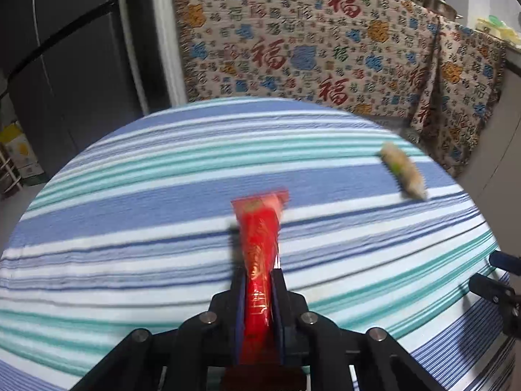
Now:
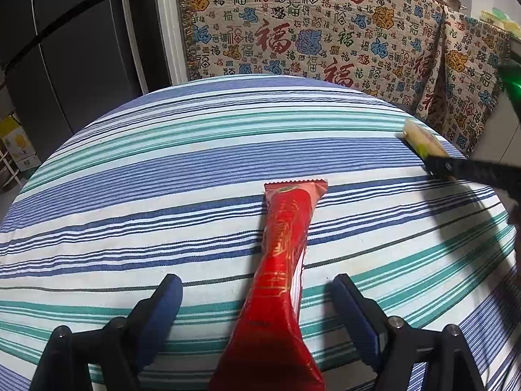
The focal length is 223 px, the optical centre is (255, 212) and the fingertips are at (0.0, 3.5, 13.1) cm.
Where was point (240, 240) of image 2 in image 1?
[218, 270]
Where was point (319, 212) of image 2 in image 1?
[288, 245]
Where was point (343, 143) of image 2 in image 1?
[320, 173]
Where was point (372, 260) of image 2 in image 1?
[333, 289]
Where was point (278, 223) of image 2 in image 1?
[251, 247]
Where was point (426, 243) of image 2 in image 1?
[388, 272]
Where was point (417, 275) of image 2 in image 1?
[375, 303]
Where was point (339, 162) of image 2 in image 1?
[313, 194]
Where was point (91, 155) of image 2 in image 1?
[92, 180]
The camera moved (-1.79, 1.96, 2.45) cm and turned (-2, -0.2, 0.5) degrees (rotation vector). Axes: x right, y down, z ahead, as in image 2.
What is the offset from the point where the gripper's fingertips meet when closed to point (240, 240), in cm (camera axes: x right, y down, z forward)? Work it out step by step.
Same point in image 1: (218, 270)
Lens distortion: too large to triangulate
Depth: about 13.6 cm
Right of the camera = (x - centre x) * depth / focal length = (240 - 255) * 13.6 / 223 = -0.9 cm
Down from the camera = (y - centre y) * depth / focal length = (240 - 212) * 13.6 / 223 = 1.7 cm
From the fingertips = (right, down, depth) - fingertips = (-0.9, 1.7, 13.6) - (0.0, 3.5, 13.1) = (-0.9, -1.8, 0.5) cm
Between the fingers? maybe
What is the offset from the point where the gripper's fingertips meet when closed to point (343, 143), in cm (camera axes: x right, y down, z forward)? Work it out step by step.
Same point in image 1: (320, 173)
Lens distortion: too large to triangulate
Depth: about 20.2 cm
Right of the camera: about 8.7 cm
Down from the camera: about -6.8 cm
From the fingertips = (right, down, depth) - fingertips = (8.7, -6.8, 20.2) - (0.0, 3.5, 13.1) = (8.7, -10.3, 7.1) cm
Between the fingers? no
